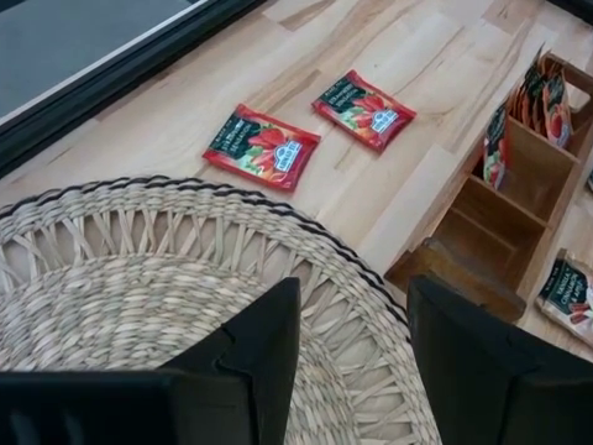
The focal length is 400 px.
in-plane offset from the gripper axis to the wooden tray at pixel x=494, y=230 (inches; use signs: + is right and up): 4.9, -2.1
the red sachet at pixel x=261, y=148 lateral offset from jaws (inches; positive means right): -2.3
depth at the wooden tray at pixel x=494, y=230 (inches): 12.1
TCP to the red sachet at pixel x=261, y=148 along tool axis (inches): 8.7
